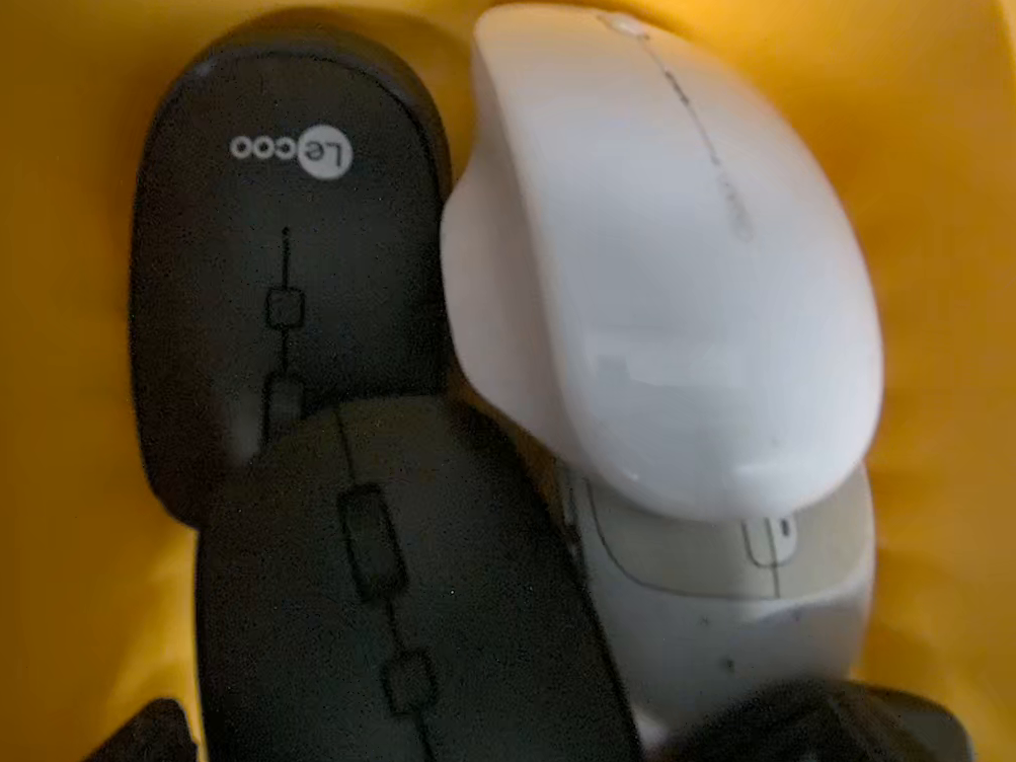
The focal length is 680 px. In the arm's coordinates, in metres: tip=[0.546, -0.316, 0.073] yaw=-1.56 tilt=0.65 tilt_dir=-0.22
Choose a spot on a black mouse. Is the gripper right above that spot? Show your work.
Black mouse: pixel (422, 745)
Spot straight below the gripper: (499, 731)
Gap right in the picture ≈ -0.012 m
Gap up in the picture ≈ 0.002 m
Picture right, in the arm's axes = (cos(yaw), sin(yaw)) = (cos(-1.56), sin(-1.56)) = (0.011, -1.000)
Picture up, in the arm's axes = (-sin(yaw), cos(yaw)) = (1.000, 0.011)
Move = gap right × picture right + gap up × picture up = -0.012 × (0.011, -1.000) + 0.002 × (1.000, 0.011) = (0.002, 0.012) m
Target = tip + move = (0.546, -0.316) + (0.002, 0.012) = (0.548, -0.304) m
Length of the move = √(0.002² + 0.012²) = 0.012 m
Lined up (within 0.02 m)? 0.012 < 0.02, so yes
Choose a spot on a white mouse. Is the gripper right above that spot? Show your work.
White mouse: pixel (658, 285)
Spot straight below the gripper: (499, 731)
Gap right in the picture ≈ 0.021 m
Gap up in the picture ≈ 0.058 m
Picture right, in the arm's axes = (cos(yaw), sin(yaw)) = (cos(-1.56), sin(-1.56)) = (0.011, -1.000)
Picture up, in the arm's axes = (-sin(yaw), cos(yaw)) = (1.000, 0.011)
Move = gap right × picture right + gap up × picture up = 0.021 × (0.011, -1.000) + 0.058 × (1.000, 0.011) = (0.058, -0.020) m
Target = tip + move = (0.546, -0.316) + (0.058, -0.020) = (0.604, -0.336) m
Length of the move = √(0.058² + (-0.020)²) = 0.061 m
Lined up (within 0.02 m)? 0.061 ≥ 0.02, so no
